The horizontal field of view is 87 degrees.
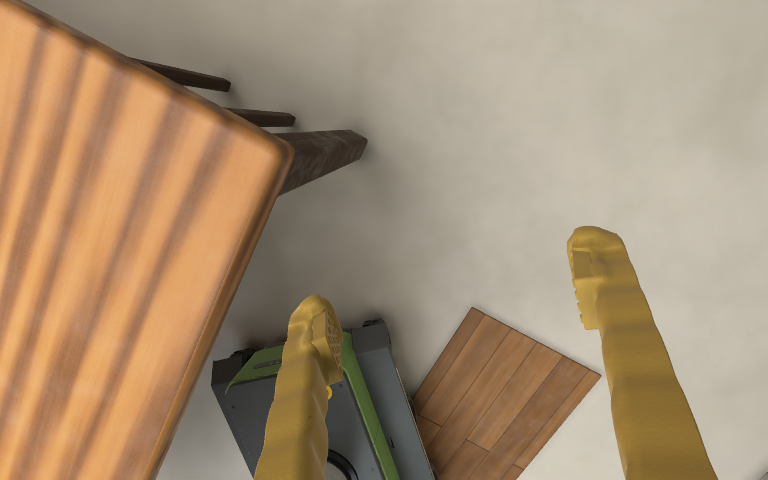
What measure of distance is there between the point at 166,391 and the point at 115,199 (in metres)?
0.168

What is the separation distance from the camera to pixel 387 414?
1024mm

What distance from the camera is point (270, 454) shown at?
9.1 cm

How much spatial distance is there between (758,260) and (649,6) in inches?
25.50

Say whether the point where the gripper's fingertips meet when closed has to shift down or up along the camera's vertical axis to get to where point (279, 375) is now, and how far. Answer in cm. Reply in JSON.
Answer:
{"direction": "down", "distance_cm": 2.1}

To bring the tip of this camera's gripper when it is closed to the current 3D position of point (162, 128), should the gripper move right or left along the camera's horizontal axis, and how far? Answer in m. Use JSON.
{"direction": "left", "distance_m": 0.184}

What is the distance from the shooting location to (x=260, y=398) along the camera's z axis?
0.958 meters

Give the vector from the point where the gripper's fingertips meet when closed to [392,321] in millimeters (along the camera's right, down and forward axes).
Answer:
(-3, 206, 955)

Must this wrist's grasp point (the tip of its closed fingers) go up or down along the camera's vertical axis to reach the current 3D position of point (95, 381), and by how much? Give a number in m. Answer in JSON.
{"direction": "down", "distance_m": 0.104}

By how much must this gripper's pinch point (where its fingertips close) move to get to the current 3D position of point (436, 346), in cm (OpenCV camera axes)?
(12.0, 27.7, 96.0)

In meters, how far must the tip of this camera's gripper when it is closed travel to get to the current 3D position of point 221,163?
0.200

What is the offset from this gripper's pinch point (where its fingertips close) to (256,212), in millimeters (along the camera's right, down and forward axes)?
(-121, -41, 129)

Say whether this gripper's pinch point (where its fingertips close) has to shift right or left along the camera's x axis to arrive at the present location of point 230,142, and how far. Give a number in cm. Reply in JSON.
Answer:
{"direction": "left", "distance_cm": 13.4}

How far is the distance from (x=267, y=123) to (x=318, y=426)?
2.717 ft

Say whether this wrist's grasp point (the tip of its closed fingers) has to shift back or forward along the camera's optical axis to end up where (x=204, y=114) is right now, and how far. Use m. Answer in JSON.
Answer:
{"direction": "forward", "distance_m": 0.112}

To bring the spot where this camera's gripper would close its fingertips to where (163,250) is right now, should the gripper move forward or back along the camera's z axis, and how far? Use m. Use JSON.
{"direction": "forward", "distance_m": 0.143}

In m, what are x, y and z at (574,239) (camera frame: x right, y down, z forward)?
(0.069, 0.000, 0.147)

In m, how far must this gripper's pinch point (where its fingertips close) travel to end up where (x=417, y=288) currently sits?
0.929

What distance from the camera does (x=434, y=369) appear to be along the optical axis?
44.96 inches

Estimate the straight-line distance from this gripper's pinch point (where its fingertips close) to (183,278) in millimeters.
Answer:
236
